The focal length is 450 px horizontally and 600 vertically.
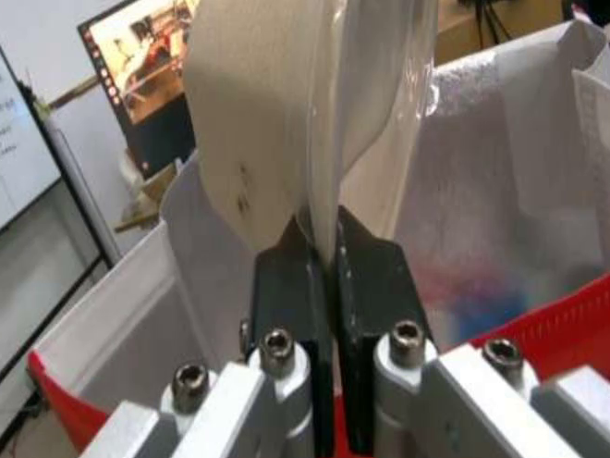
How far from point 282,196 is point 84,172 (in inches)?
115.11

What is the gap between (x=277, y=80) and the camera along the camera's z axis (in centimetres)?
12.4

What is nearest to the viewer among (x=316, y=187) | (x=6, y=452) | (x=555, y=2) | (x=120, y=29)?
(x=316, y=187)

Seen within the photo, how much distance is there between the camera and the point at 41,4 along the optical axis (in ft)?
8.828

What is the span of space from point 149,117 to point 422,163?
1.078 metres

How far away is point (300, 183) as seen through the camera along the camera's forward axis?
0.126 m

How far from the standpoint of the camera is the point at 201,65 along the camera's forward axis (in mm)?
148

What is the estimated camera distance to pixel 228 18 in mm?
138

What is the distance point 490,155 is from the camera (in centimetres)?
31.5

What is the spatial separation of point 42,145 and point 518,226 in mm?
2764

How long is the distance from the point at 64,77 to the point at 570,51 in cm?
310.1

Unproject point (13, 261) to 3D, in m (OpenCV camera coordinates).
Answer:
(-1.646, 0.138, 2.447)

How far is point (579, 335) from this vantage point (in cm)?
12.8

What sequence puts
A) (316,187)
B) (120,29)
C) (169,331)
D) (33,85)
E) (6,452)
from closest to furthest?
(316,187) → (169,331) → (120,29) → (6,452) → (33,85)

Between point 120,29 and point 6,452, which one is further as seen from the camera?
point 6,452

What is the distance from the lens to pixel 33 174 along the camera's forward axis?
2425 mm

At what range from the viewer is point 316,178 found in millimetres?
121

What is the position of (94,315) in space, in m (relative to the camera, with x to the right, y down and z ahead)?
(-0.122, 0.038, 0.257)

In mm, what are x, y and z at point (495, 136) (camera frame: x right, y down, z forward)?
(129, -47, 310)

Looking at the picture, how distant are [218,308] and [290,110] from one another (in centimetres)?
24.4

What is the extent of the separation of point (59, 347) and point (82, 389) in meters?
0.021

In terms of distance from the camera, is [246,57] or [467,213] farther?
[467,213]

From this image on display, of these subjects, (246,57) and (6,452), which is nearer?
(246,57)
